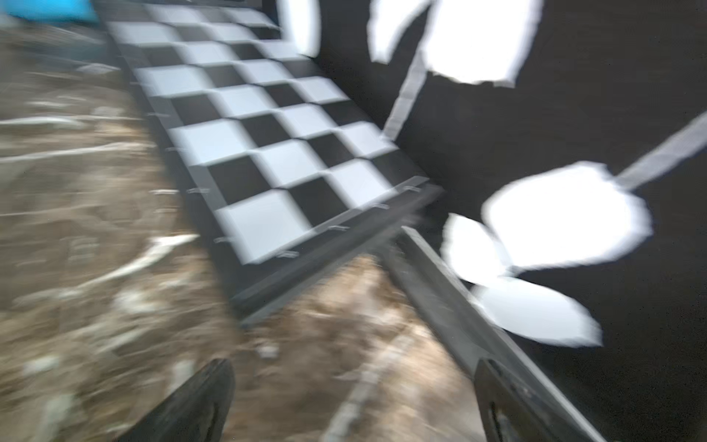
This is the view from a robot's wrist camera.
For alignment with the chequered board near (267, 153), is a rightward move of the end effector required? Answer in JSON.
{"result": false}
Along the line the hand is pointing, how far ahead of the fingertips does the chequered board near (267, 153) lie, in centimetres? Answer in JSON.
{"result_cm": 13.1}
